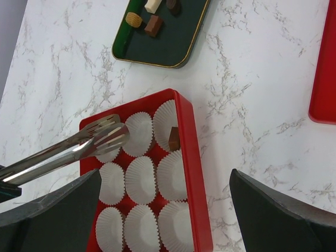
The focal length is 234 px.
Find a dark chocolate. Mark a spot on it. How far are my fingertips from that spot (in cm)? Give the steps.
Where the fingertips would meet: pixel (163, 176), depth ≈ 14.9 cm
Dark chocolate: pixel (174, 138), depth ≈ 37.5 cm
Ahead = object depth - fingertip depth = 37.5 - 14.9 = 22.6 cm
Right of the fingertips ≈ 1.4 cm
Down from the fingertips ≈ -2.8 cm
Distance = √(ahead² + right² + down²) = √(22.6² + 1.4² + (-2.8)²) = 22.8 cm
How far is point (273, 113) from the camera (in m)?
0.331
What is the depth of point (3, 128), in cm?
67.2
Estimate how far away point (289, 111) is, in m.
0.322
